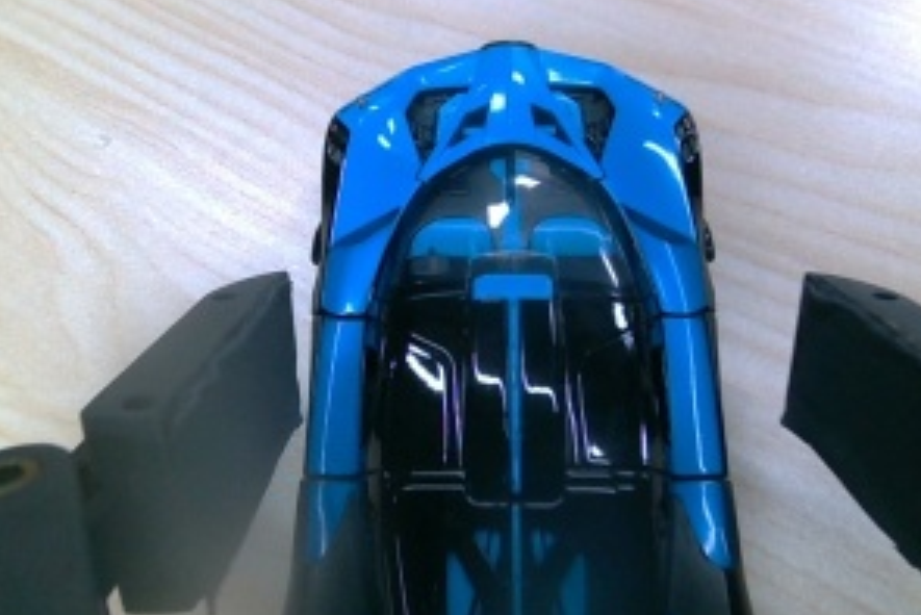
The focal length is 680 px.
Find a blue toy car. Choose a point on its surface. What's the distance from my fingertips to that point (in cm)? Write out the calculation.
Where the fingertips would meet: pixel (536, 313), depth ≈ 11.2 cm
Blue toy car: pixel (519, 516), depth ≈ 7.6 cm
Forward = object depth - fingertip depth = 7.6 - 11.2 = -3.6 cm
Right of the fingertips ≈ -0.5 cm
Down from the fingertips ≈ 2.1 cm
Straight-line distance = √(forward² + right² + down²) = √((-3.6)² + (-0.5)² + 2.1²) = 4.2 cm
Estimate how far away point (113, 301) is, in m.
0.138
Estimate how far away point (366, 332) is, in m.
0.085
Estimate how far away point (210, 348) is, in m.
0.073
